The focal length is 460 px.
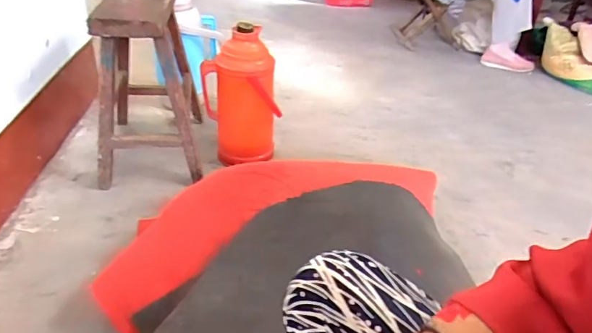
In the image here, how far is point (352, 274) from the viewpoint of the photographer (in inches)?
17.05

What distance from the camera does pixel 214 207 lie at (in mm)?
907

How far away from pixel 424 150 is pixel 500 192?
270mm

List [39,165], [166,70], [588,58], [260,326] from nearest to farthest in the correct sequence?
[260,326]
[166,70]
[39,165]
[588,58]

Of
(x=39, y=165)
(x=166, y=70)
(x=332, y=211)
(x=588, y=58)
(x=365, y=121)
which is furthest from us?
(x=588, y=58)

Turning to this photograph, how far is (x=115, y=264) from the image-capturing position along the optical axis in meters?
0.86

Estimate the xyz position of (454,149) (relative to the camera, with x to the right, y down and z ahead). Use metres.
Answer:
(0.528, -0.056, 1.502)

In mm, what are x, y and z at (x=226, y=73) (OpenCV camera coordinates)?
(-175, -235, 1174)

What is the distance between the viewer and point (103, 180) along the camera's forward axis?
122.2 centimetres

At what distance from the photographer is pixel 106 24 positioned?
962 mm

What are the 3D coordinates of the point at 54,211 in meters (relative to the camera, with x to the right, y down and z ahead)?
(-0.569, 0.107, 1.122)

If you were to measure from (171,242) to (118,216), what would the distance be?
307 mm

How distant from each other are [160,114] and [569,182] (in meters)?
1.34

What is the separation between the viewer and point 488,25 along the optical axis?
7.693 ft

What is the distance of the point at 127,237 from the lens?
41.11 inches

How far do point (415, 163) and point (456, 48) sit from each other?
1267 millimetres

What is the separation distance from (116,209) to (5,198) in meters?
0.25

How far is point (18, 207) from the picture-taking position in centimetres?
112.6

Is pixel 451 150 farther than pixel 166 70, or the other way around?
pixel 451 150

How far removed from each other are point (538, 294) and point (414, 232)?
1.873 ft

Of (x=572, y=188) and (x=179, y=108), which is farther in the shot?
(x=572, y=188)

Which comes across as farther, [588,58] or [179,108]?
[588,58]

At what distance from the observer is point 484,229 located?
1180 mm
